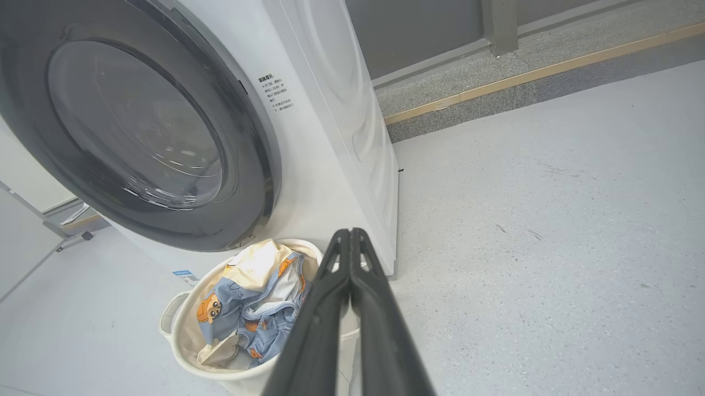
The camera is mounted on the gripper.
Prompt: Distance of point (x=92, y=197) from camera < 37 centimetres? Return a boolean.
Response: False

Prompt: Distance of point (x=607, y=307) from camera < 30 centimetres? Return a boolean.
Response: False

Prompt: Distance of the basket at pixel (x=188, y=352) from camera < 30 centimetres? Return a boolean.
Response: False

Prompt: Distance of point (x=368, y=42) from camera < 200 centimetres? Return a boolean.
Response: True

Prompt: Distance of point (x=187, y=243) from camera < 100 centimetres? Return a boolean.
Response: True

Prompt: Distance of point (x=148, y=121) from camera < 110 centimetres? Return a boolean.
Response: True

